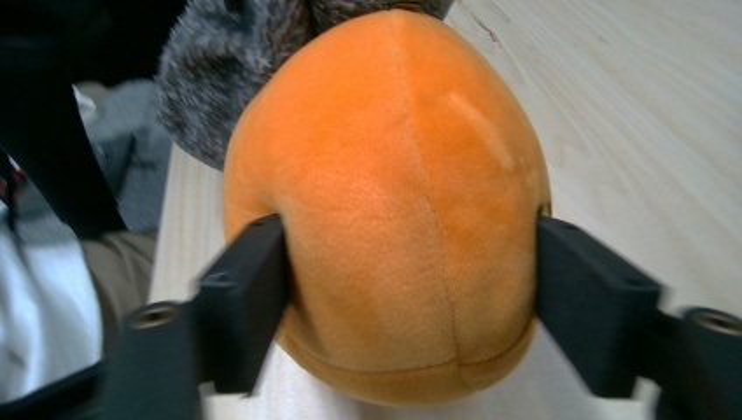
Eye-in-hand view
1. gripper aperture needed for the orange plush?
6.6cm, roughly.
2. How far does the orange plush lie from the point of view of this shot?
Roughly 7.9cm.
